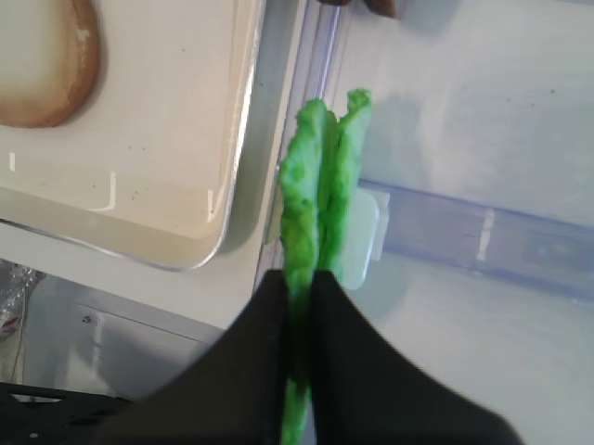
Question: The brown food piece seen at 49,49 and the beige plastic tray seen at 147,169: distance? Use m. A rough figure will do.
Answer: about 0.08 meters

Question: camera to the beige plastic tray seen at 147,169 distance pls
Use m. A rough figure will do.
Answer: about 0.25 meters

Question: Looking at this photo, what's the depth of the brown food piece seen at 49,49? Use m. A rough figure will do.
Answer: about 0.24 meters

